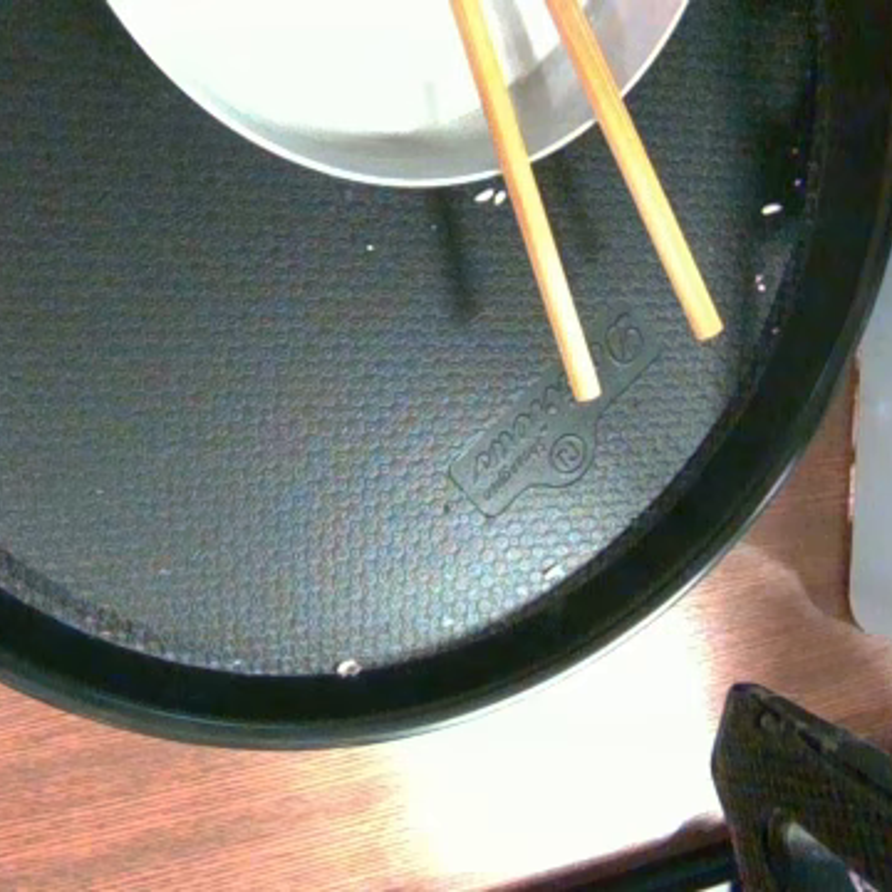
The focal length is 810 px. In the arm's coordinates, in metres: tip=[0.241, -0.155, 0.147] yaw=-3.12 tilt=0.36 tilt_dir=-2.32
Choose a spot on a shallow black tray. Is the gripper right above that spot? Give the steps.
Shallow black tray: pixel (216, 479)
Where the gripper would land: (195, 461)
Error right in the image ~ 0.006 m
Error up in the image ~ -0.006 m
Image right, in the arm's axes = (cos(yaw), sin(yaw)) = (cos(-3.12), sin(-3.12)) = (-1.000, -0.022)
Image up, in the arm's axes = (-sin(yaw), cos(yaw)) = (0.022, -1.000)
Move = error right * image right + error up * image up = 0.006 * (-1.000, -0.022) + (-0.006) * (0.022, -1.000) = (-0.006, 0.006) m
Target = tip + move = (0.241, -0.155) + (-0.006, 0.006) = (0.235, -0.149) m
Distance to move = sqrt((-0.006)**2 + 0.006**2) = 0.008 m
Lined up (within 0.02 m)? 0.008 < 0.02, so yes
